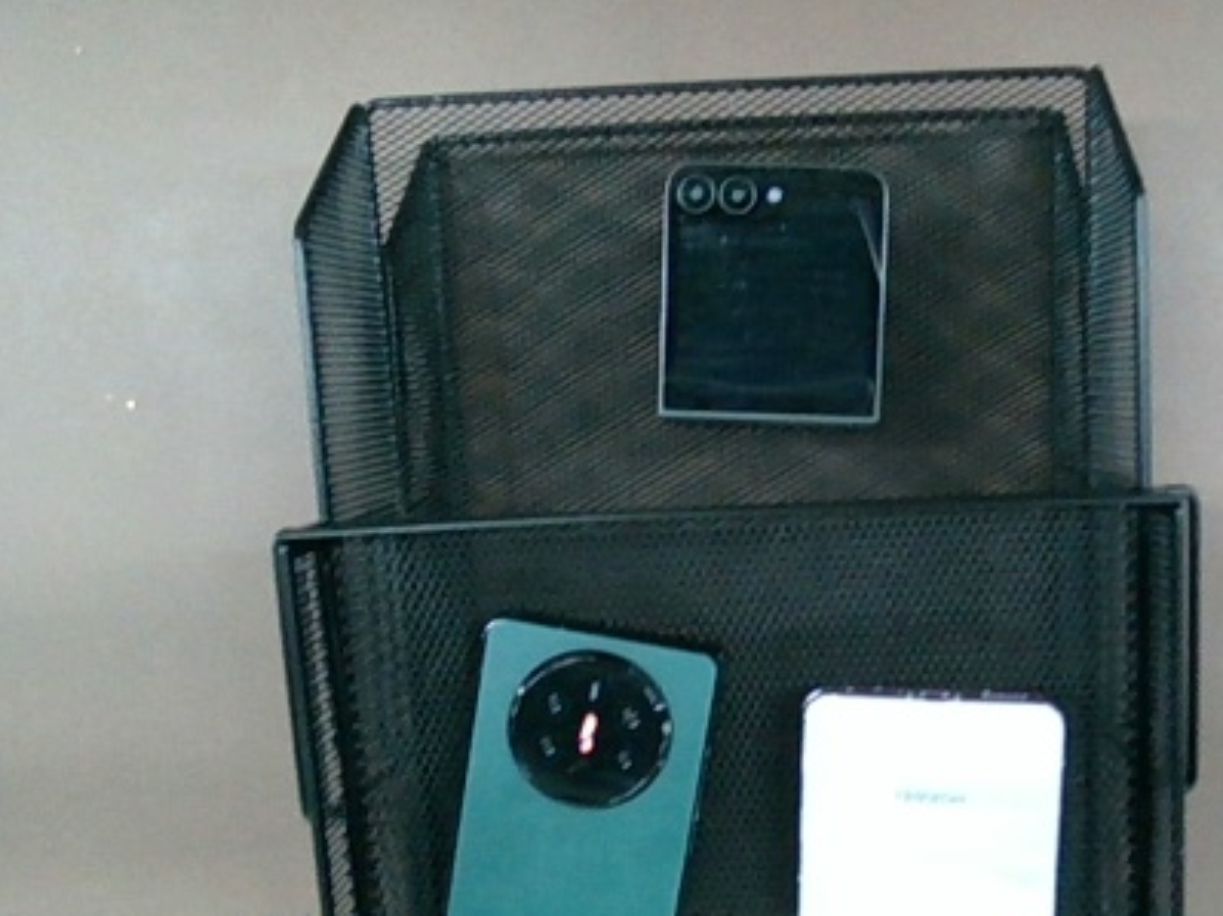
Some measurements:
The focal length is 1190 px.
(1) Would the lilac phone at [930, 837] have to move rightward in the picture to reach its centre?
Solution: No
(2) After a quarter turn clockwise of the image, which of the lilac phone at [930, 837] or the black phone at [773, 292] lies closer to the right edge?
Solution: The black phone
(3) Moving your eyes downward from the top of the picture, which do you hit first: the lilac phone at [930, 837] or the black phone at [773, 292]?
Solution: The black phone
